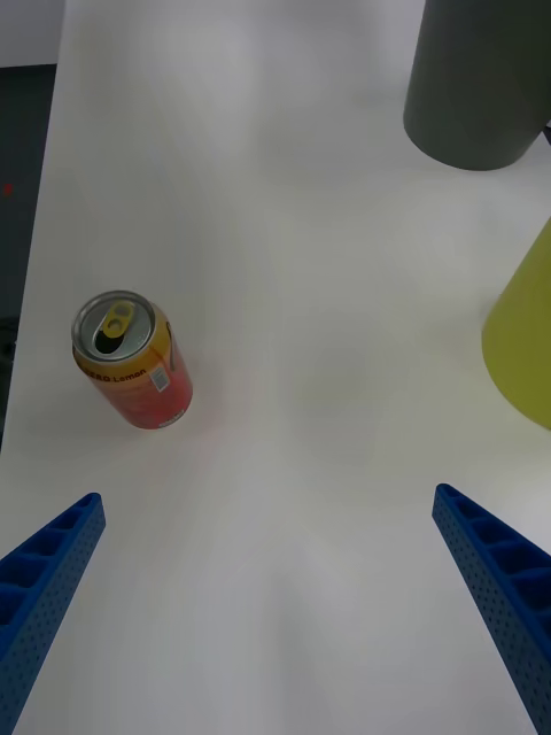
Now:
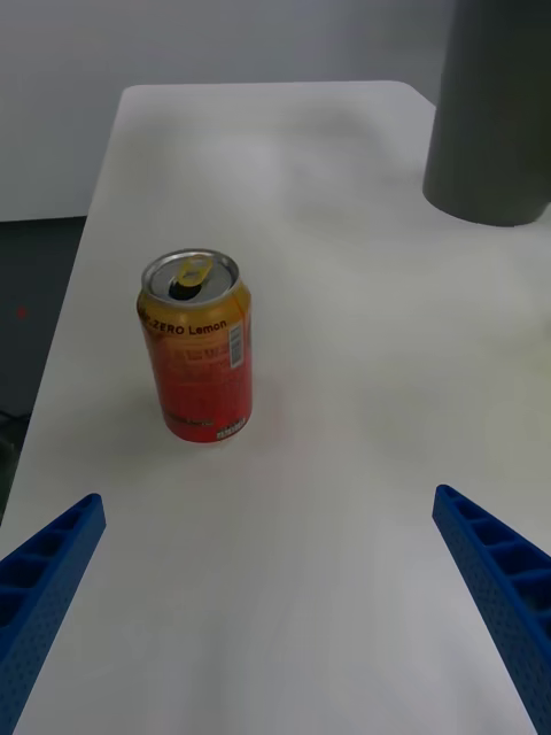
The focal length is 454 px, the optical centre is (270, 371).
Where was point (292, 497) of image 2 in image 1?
[217, 480]
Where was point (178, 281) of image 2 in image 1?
[103, 332]
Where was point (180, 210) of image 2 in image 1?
[141, 150]
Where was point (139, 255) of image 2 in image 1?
[98, 214]
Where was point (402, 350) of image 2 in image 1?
[337, 333]
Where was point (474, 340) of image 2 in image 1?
[408, 322]
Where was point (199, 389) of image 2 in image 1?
[134, 405]
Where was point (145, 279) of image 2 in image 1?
[74, 332]
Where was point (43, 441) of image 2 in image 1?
[19, 424]
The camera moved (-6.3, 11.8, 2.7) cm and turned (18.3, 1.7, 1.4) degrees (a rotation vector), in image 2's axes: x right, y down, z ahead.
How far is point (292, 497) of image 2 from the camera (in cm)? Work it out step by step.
In image 1: (217, 480)
Lens distortion: small
Corrected for the turn = (217, 480) rotated by (-18.3, -1.7, -1.4) degrees = (200, 655)
Disparity in y = 655 - 497 = 158 px
Pixels from centre = 655 - 371 = 284 px
Depth = (focal length * move down - pixels from centre * move ahead) / disparity = (454 * 11.8 - 284 * 2.7) / 158 = (5357.2 - 766.8) / 158 = 4590.4 / 158 = 29.1 cm
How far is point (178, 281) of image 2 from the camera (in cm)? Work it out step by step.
In image 1: (103, 332)
Lens distortion: small
Corrected for the turn = (103, 332) rotated by (-18.3, -1.7, -1.4) degrees = (84, 484)
Disparity in y = 484 - 281 = 203 px
Pixels from centre = 484 - 371 = 113 px
Depth = (focal length * move down - pixels from centre * move ahead) / disparity = (454 * 11.8 - 113 * 2.7) / 203 = (5357.2 - 305.1) / 203 = 5052.1 / 203 = 24.9 cm
